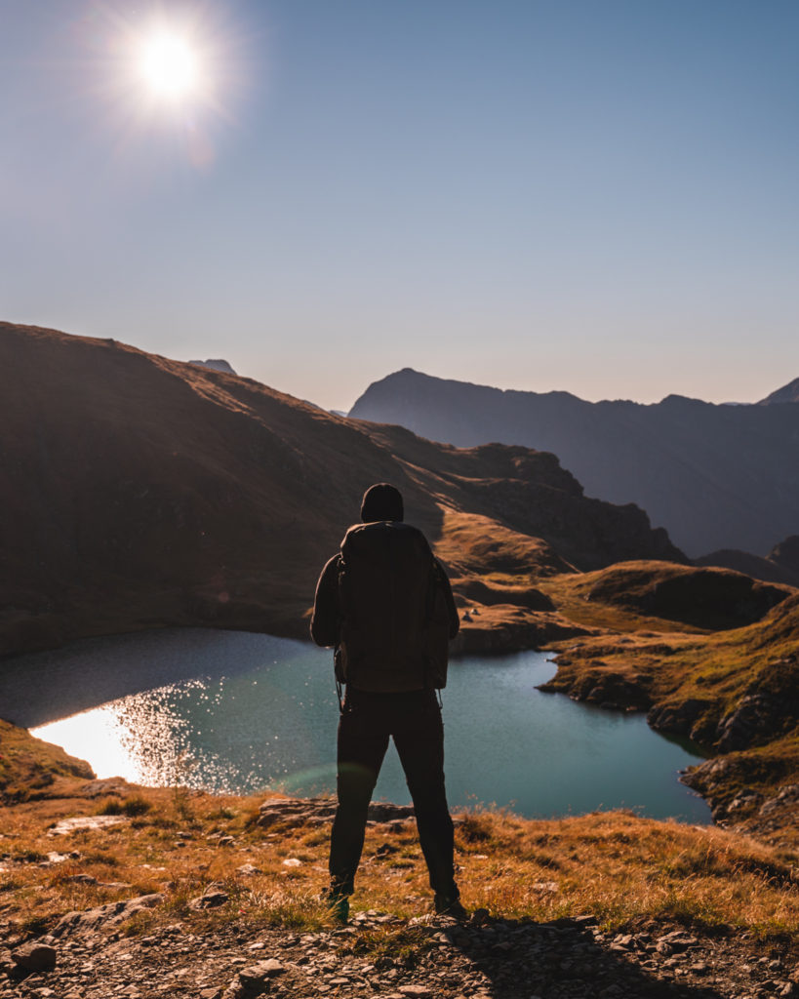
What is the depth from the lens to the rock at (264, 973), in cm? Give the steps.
Opposite edges: (241, 985), (284, 966)
Actual size across the view ≈ 38.8 cm
Apparent size = sqrt((284 - 241)^2 + (985 - 966)^2) = 47 px
Focal length ≈ 650 px
Depth = focal length * actual size / apparent size = 650 * 38.8 / 47 = 536.6 cm
